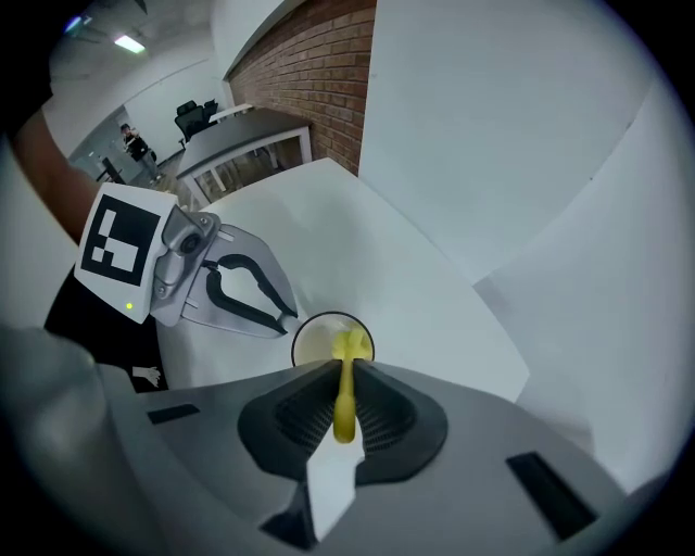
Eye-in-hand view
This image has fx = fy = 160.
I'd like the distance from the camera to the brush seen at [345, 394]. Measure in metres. About 0.096 metres.
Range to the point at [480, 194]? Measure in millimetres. About 194 millimetres.
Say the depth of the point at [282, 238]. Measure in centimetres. About 32.1 centimetres.
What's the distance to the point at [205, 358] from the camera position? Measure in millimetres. About 211 millimetres.
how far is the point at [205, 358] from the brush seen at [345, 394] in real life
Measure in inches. About 10.8 inches.
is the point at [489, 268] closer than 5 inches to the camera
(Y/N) N.
